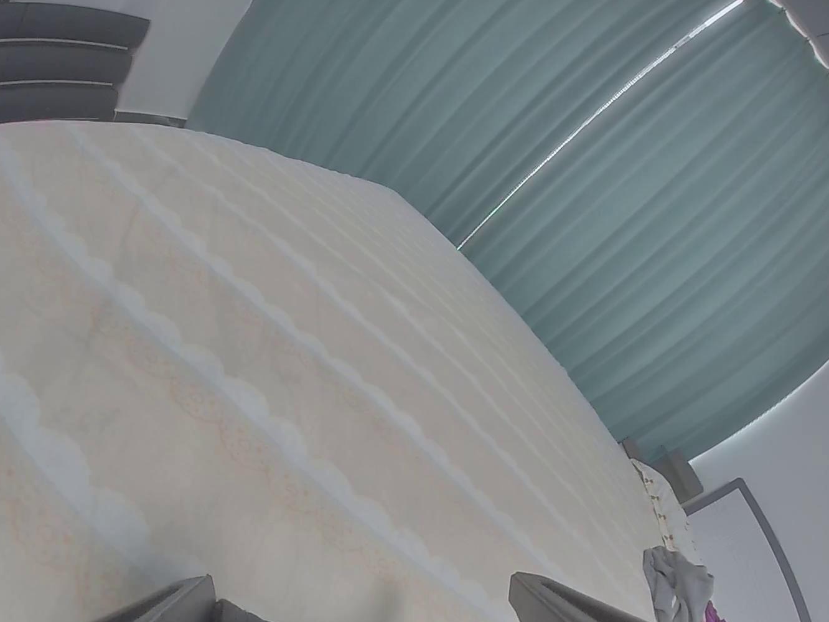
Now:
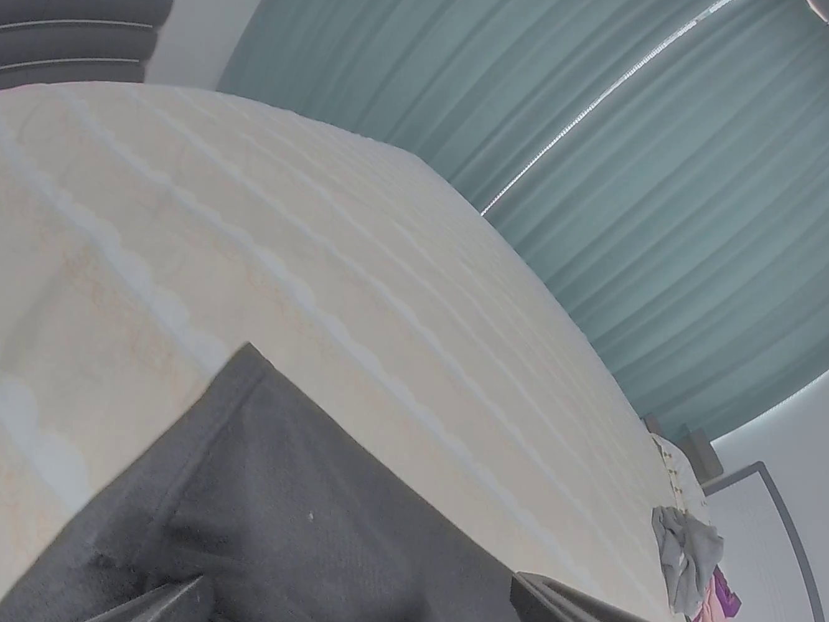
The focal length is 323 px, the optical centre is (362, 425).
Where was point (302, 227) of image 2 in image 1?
[286, 324]
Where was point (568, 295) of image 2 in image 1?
[548, 325]
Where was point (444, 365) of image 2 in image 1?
[455, 485]
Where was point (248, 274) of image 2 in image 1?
[223, 430]
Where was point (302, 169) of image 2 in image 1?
[281, 230]
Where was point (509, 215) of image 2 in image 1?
[487, 246]
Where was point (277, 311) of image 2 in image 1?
[266, 483]
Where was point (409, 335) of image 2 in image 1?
[417, 459]
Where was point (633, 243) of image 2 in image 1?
[611, 271]
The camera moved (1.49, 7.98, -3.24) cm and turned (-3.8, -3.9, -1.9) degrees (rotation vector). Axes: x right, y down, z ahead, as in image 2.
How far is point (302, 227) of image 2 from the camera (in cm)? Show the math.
In image 1: (286, 324)
Lens distortion: too large to triangulate
Depth: about 23.6 cm
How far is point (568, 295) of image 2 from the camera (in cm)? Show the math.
In image 1: (548, 325)
Lens distortion: too large to triangulate
Depth: about 126.5 cm
